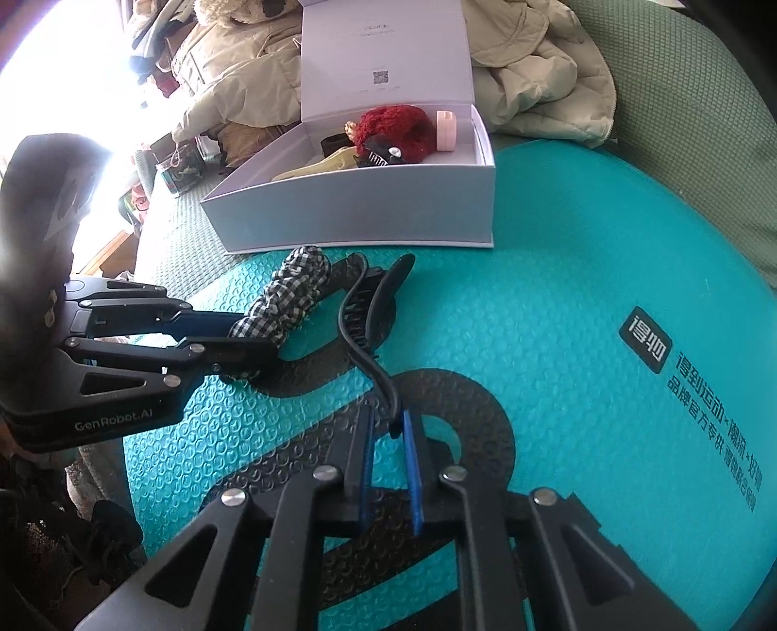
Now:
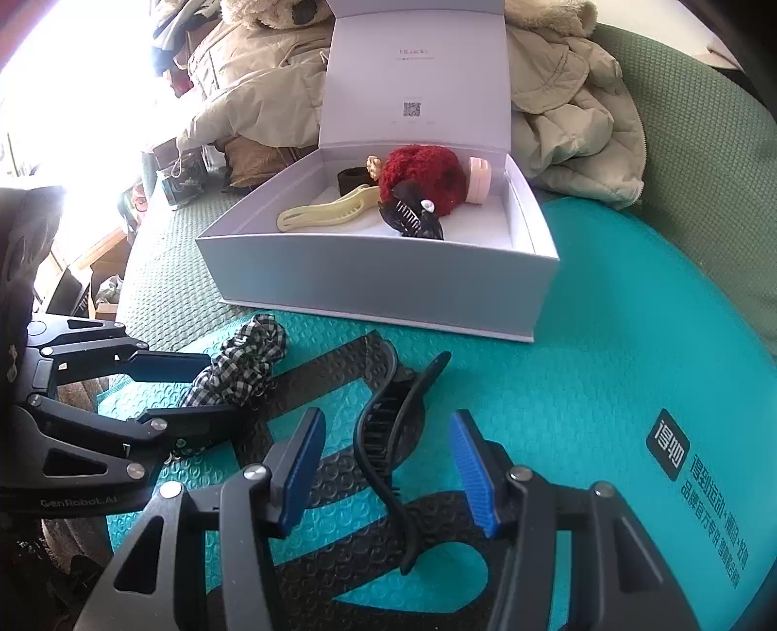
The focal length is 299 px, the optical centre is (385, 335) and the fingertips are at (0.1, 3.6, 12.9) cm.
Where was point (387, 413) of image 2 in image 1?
[362, 304]
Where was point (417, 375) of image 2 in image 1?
[384, 272]
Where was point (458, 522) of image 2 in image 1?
[428, 397]
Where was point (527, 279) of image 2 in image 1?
[470, 187]
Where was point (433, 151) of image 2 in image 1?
[399, 108]
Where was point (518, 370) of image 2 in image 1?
[479, 270]
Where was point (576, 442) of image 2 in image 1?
[540, 329]
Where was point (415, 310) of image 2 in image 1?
[388, 230]
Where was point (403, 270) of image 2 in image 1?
[369, 195]
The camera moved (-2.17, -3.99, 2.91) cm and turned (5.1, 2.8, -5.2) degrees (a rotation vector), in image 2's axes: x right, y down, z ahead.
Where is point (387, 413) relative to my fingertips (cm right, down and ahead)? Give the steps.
In image 1: (362, 304)
Lens distortion: small
Corrected for the turn = (362, 304) rotated by (-5.1, -2.8, 5.2) degrees = (349, 328)
Parallax in y = 328 - 413 = -85 px
Pixels from centre = 328 - 335 = -7 px
Depth = (focal length * move down - pixels from centre * move ahead) / parallax = (299 * (-3.99) - (-7) * 2.91) / (-85) = (-1193.01 - (-20.37)) / (-85) = -1172.64 / (-85) = 13.8 cm
Right of the camera = (x - centre x) * depth / focal length = (387 - 385) * 13.8 / 299 = 0.1 cm
Down from the camera = (y - centre y) * depth / focal length = (413 - 335) * 13.8 / 299 = 3.6 cm
Offset = (right, down, depth) - fingertips = (0.1, 3.6, 13.8) - (0.1, 3.6, 12.9) = (0.0, 0.0, 0.9) cm
Between the fingers? maybe
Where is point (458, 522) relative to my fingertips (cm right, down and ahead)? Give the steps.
In image 1: (428, 397)
Lens distortion: too large to triangulate
Depth ~ 11.3 cm
Right of the camera ~ 3.3 cm
Down from the camera ~ 8.4 cm
Offset = (right, down, depth) - fingertips = (3.3, 8.4, 11.3) - (0.1, 3.6, 12.9) = (3.2, 4.8, -1.6) cm
Between the fingers? no
